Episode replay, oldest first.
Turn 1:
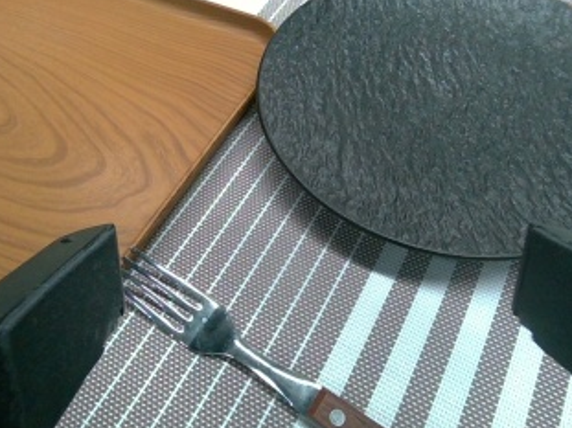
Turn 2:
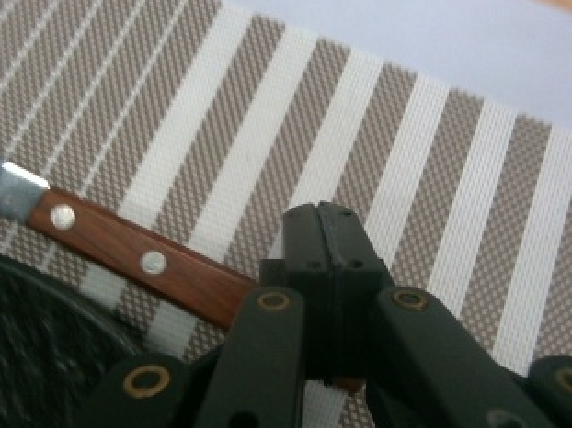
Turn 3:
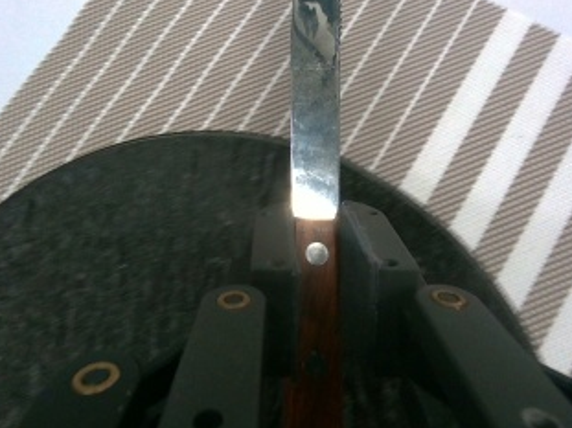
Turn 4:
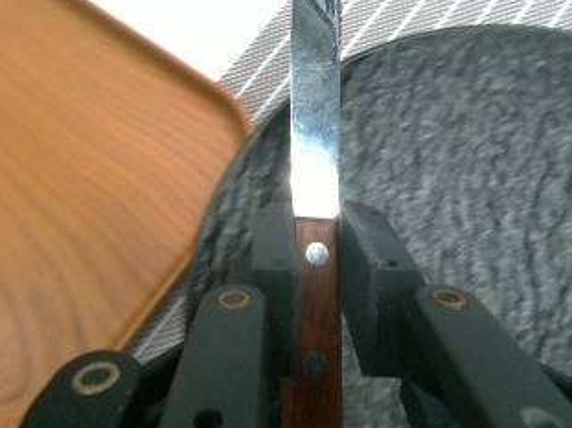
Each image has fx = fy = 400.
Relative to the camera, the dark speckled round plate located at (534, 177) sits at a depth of 0.143 m.
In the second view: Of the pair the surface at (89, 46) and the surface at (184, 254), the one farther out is the surface at (89, 46).
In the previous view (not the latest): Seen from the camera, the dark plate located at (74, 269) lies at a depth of 0.129 m.
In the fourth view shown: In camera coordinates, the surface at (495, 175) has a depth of 0.144 m.
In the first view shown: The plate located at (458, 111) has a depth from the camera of 0.225 m.
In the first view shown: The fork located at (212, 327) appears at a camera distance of 0.180 m.
